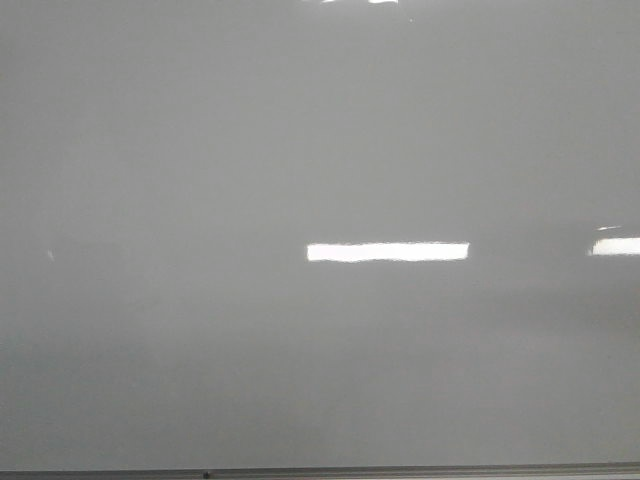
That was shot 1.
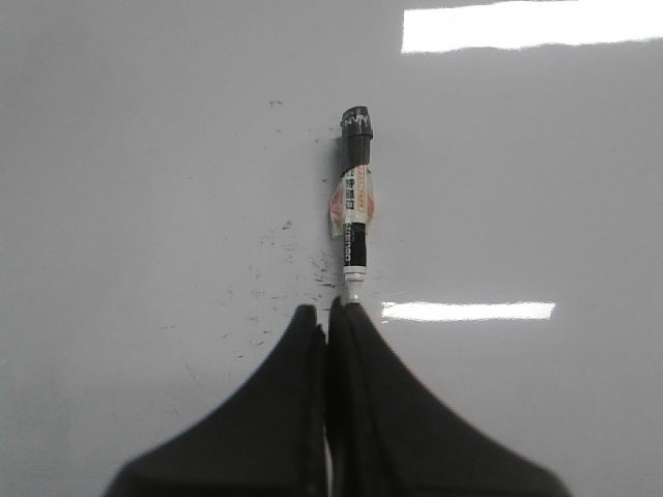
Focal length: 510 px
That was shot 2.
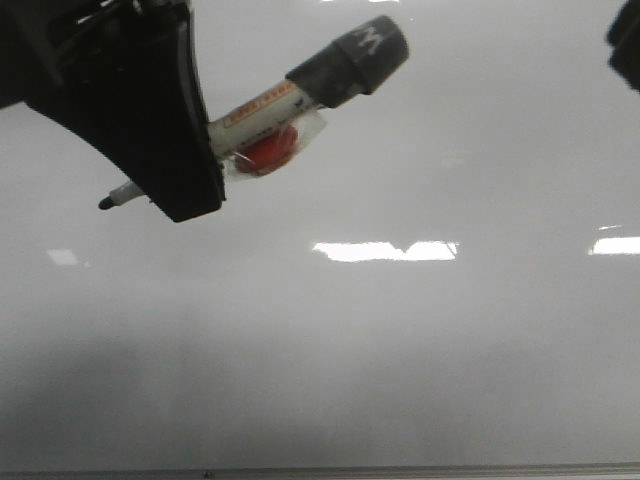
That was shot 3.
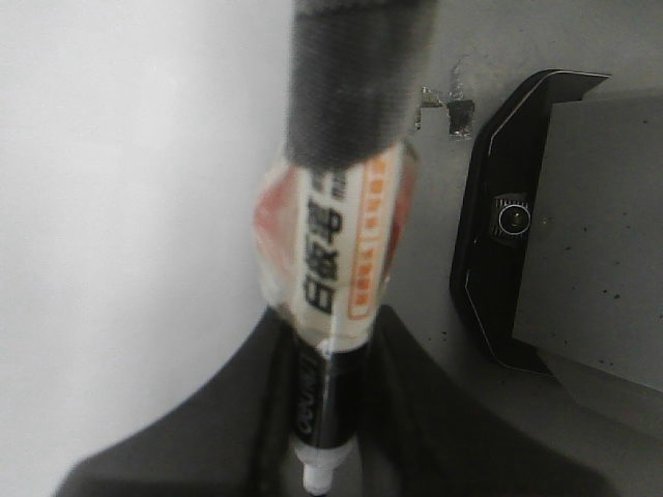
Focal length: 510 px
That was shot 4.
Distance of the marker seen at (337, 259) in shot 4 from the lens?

around 94mm

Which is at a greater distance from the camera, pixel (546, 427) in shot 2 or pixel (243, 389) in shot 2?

pixel (546, 427) in shot 2

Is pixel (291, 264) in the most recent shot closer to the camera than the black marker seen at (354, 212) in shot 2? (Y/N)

Y

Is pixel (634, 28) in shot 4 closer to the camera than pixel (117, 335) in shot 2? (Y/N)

N

